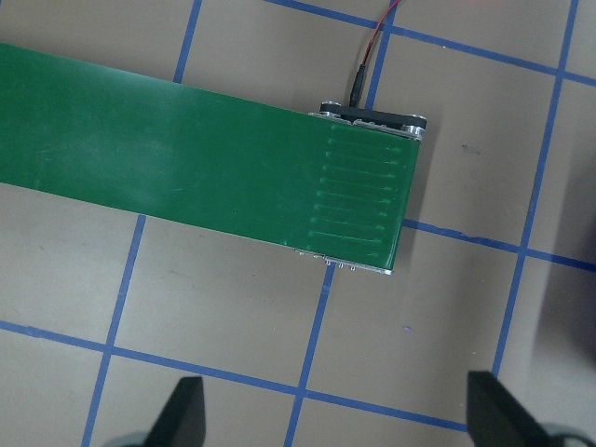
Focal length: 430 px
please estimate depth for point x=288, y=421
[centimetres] 53.9
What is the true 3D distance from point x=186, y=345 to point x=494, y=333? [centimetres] 39.2
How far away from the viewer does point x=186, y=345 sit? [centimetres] 53.4
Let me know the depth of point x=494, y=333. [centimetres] 55.4
